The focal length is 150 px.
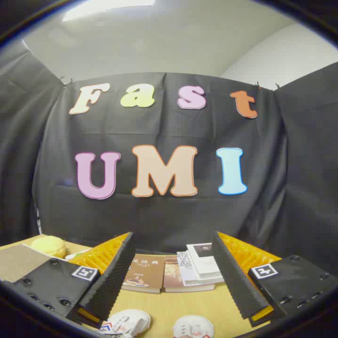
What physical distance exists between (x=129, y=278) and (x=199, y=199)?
59.6cm

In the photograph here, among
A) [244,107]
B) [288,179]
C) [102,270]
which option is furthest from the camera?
[244,107]

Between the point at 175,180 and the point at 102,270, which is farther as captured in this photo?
the point at 175,180

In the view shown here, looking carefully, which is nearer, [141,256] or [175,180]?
[141,256]

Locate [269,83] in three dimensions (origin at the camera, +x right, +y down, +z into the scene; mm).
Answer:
(959, -976, 1034)

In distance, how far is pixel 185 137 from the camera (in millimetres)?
891

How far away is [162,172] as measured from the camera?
2.826ft

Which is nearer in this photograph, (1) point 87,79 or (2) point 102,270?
(2) point 102,270

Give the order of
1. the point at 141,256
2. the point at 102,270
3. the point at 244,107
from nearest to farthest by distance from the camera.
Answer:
1. the point at 102,270
2. the point at 141,256
3. the point at 244,107

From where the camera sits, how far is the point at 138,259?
550 mm

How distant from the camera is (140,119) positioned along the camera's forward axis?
91.9 centimetres

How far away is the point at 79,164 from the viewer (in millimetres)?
867

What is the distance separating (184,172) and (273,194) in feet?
1.963

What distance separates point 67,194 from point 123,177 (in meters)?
0.415

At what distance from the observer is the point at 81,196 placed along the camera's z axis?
833 mm

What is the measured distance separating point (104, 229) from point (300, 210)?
1.210 m

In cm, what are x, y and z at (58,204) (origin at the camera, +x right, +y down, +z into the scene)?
(-73.0, 25.8, 79.5)

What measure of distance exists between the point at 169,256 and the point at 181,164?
55.9 cm

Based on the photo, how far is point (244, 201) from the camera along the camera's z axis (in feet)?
2.662

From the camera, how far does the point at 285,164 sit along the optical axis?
0.828 meters

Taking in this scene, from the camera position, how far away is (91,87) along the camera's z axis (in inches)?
38.78

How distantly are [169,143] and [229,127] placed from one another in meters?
0.406

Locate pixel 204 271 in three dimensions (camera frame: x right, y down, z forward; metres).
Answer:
(0.105, 0.362, 0.365)
